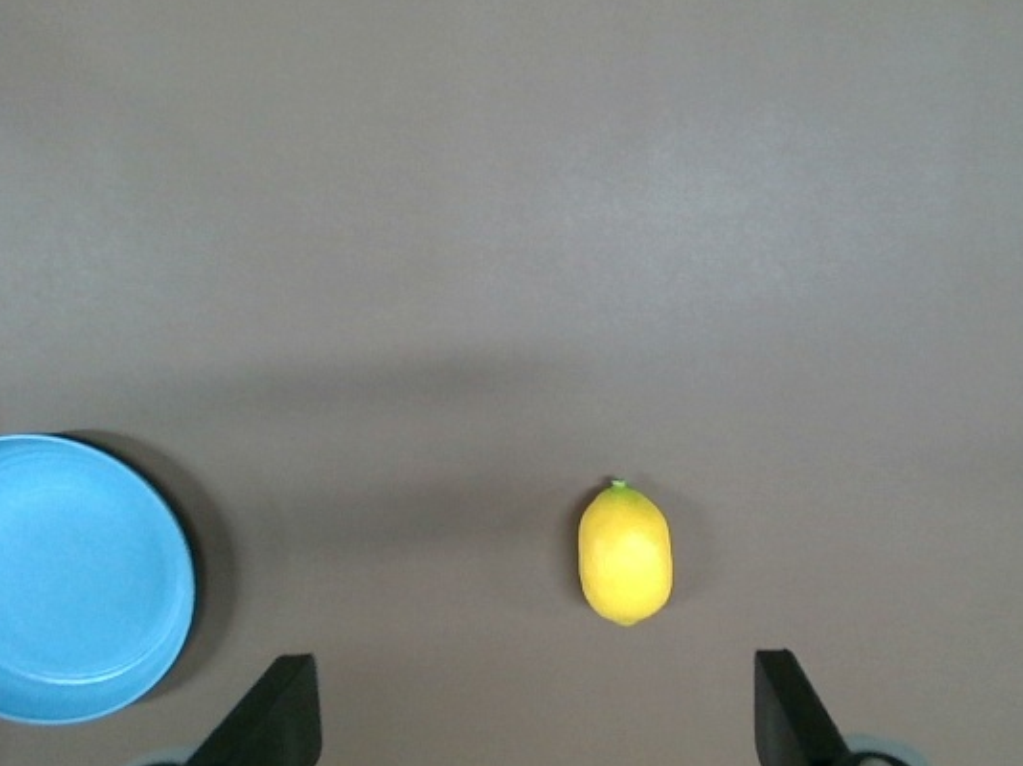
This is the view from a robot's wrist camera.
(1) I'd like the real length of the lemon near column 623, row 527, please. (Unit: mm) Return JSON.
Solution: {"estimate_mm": 88}
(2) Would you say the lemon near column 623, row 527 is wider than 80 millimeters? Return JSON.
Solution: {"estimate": false}
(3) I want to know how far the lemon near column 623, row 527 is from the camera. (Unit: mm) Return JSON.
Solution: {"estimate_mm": 455}
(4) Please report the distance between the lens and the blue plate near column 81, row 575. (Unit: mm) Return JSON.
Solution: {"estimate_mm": 498}
